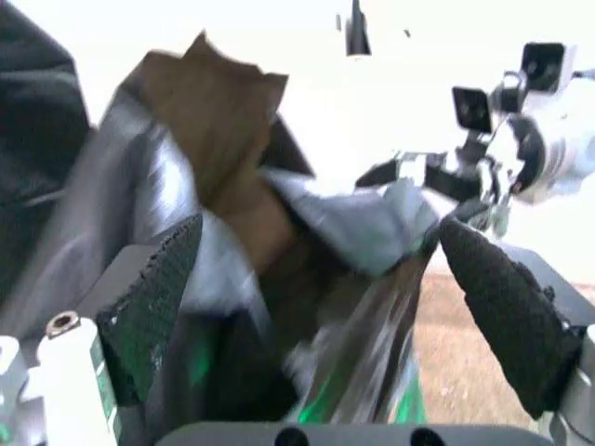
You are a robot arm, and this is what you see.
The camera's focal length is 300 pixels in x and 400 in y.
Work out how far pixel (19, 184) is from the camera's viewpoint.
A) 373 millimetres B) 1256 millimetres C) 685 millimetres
A)

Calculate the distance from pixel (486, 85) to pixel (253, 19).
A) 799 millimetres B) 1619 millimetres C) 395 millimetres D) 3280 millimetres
A)

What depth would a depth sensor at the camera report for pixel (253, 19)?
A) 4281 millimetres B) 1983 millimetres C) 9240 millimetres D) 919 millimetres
D)

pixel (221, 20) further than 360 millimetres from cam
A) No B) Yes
B)

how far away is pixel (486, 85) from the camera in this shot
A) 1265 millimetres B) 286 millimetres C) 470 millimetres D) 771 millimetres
B)

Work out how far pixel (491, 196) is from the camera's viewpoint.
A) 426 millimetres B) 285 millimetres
B)

